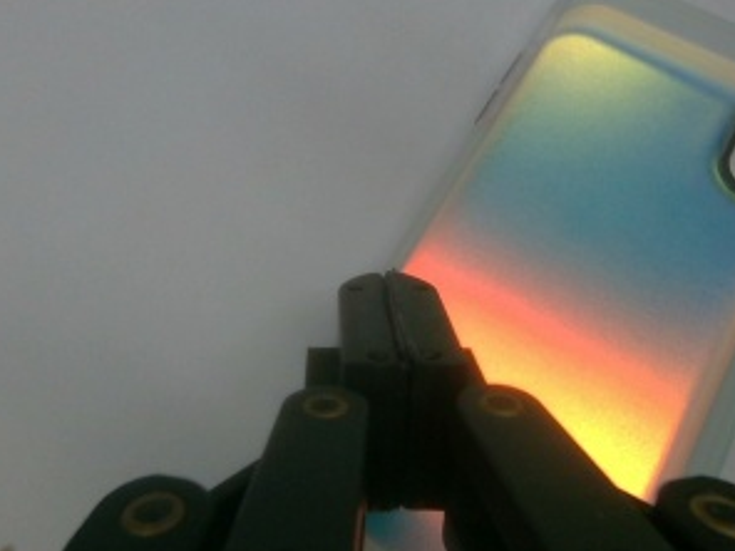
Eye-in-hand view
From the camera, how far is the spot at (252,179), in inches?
5.2
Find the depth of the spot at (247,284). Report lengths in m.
0.124
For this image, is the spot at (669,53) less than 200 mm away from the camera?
yes
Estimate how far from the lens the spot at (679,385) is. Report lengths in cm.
12.6
